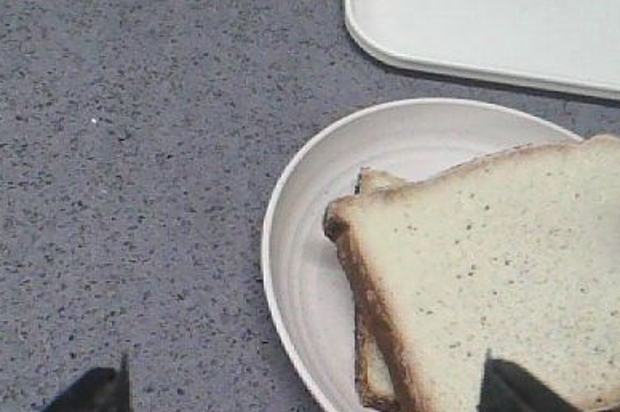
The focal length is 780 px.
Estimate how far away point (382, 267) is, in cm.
28.5
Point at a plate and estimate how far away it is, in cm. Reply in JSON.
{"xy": [414, 138], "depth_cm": 37.1}
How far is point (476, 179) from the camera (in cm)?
30.7
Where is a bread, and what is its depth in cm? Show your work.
Location: (560, 259)
Edges: (484, 159), (592, 411)
Size in the image = √((592 - 484)² + (411 - 159)²) = 274 px
Actual size ≈ 10.2 cm
Depth = focal length · actual size / size in the image = 780 · 10.2 / 274 = 29.0 cm
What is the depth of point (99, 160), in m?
0.340
